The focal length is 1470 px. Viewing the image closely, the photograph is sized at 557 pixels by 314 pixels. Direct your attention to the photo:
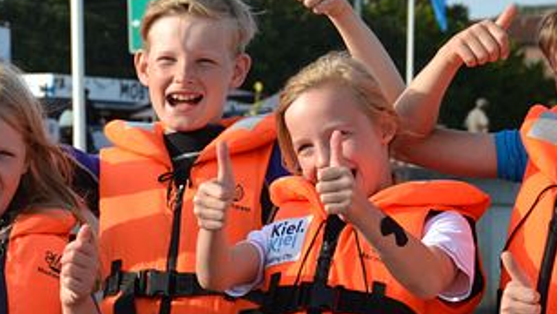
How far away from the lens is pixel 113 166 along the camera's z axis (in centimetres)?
462

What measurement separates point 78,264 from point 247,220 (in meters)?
1.04

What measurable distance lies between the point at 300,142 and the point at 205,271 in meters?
0.48

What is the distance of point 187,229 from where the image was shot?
4432mm

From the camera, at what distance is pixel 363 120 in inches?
163

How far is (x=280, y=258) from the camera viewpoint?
165 inches

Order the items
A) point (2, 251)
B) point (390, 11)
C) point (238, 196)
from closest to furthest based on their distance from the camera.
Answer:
1. point (2, 251)
2. point (238, 196)
3. point (390, 11)

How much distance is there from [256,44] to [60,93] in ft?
81.9

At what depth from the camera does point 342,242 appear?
13.4 ft

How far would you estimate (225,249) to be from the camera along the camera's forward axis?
13.1 feet

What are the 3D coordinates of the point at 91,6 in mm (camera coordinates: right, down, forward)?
(-6378, -5156, 49932)

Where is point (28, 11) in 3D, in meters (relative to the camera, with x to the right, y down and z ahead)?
(-8.24, -4.79, 47.96)

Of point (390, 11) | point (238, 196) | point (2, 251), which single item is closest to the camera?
point (2, 251)

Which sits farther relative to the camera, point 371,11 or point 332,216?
point 371,11

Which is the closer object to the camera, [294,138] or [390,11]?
[294,138]

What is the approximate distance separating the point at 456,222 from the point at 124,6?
47.5 m

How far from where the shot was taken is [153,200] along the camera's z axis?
451 cm

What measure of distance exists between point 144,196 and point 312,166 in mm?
632

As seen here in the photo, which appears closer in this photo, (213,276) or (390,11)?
(213,276)

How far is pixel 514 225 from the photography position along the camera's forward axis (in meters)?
4.51

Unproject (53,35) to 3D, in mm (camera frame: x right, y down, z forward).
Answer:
(-7360, -3987, 47757)

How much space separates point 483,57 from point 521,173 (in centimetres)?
53

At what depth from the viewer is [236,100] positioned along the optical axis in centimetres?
3794
